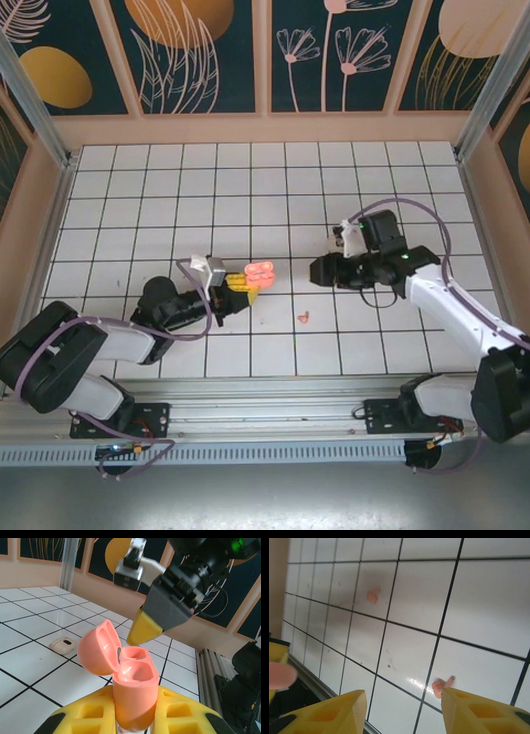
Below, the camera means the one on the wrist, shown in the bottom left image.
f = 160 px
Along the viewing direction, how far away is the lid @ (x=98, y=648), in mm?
The camera is 67 mm from the lid @ (x=98, y=648).
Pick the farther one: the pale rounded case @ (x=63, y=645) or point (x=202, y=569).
The more distant is the pale rounded case @ (x=63, y=645).
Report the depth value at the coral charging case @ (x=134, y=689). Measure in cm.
That's 6.5 cm.
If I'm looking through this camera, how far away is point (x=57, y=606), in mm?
572 mm, roughly.
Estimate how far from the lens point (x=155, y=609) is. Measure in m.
I'd say 0.186 m.
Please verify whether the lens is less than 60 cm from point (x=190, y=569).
yes
